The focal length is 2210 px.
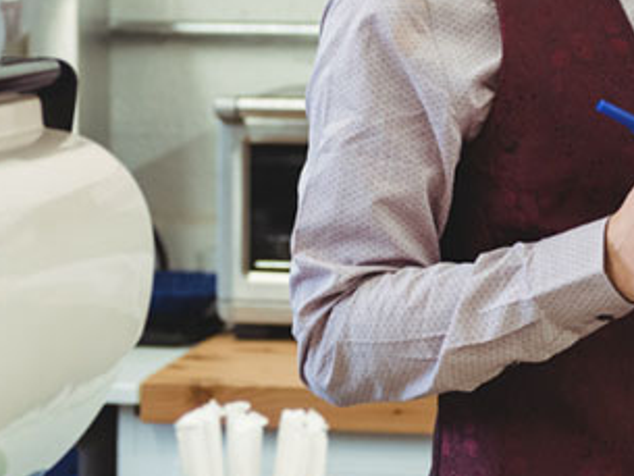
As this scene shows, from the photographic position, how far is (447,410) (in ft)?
5.97

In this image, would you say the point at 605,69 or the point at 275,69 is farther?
the point at 275,69

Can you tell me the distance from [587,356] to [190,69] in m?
1.64

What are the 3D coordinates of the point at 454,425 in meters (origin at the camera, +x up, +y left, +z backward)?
(-0.15, -0.11, -1.81)

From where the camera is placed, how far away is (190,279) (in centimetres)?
308

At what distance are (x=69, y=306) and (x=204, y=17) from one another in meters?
2.04

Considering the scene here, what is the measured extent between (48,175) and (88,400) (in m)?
0.17

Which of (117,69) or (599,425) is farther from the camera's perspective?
(117,69)

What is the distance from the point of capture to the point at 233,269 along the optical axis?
2905mm

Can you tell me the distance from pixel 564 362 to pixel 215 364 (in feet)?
3.52

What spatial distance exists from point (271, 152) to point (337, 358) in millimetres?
1125

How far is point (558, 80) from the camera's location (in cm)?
173

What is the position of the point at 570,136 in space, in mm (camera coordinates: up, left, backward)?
(80, -199, -1734)

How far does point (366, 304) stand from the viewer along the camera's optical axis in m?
1.71

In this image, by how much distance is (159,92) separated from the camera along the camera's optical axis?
3.30m

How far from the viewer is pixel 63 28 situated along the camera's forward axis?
3076 millimetres

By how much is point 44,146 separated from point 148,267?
0.38 ft

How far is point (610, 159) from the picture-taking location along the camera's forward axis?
1.73m

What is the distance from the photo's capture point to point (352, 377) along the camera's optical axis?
175cm

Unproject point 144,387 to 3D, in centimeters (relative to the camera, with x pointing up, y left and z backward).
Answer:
(-18, 20, -263)
